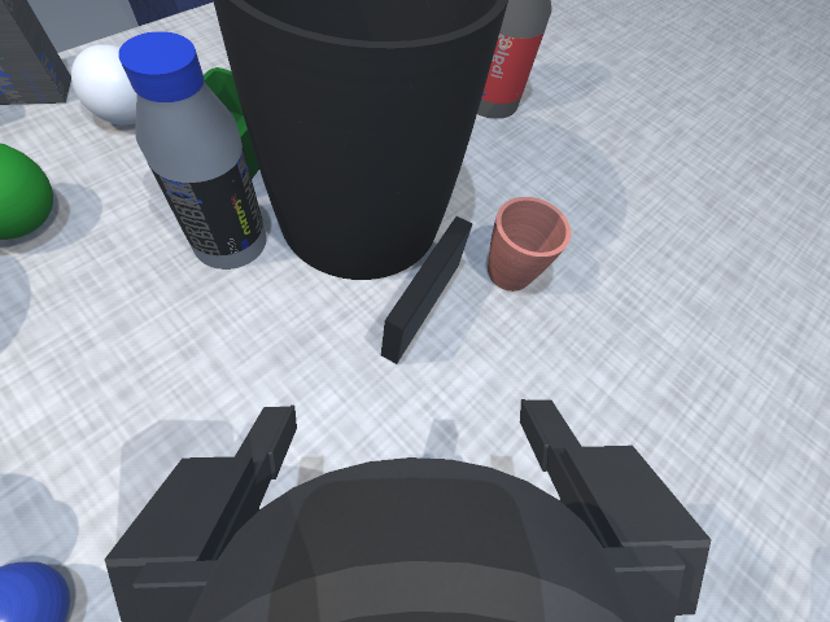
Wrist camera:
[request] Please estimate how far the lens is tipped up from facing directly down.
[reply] Roughly 30 deg
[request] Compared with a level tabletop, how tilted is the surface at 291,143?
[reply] Roughly 89 deg
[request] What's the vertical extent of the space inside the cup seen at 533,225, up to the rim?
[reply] Roughly 47 mm
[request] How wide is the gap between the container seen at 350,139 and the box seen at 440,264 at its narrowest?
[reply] Roughly 9 mm
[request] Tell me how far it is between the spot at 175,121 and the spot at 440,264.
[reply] Roughly 144 mm
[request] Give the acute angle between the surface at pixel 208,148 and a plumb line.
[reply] Roughly 22 deg
